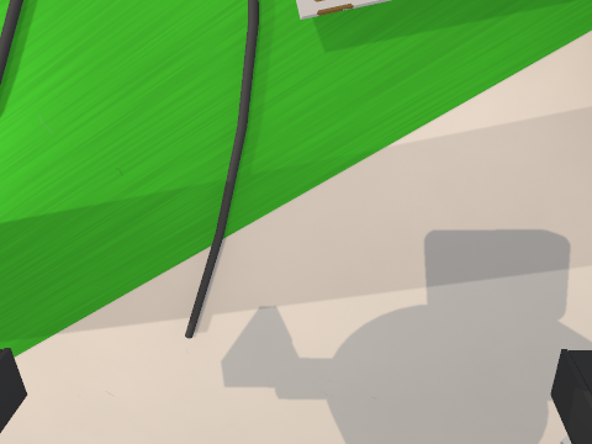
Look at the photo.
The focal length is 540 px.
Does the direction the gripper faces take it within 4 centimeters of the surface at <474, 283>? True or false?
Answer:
False
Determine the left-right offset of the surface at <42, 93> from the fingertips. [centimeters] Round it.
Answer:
10 centimeters to the left or so.
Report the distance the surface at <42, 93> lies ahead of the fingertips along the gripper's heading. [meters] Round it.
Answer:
About 0.12 meters along the axis.
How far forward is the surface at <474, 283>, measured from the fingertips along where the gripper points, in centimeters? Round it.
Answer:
Around 12 centimeters to go.
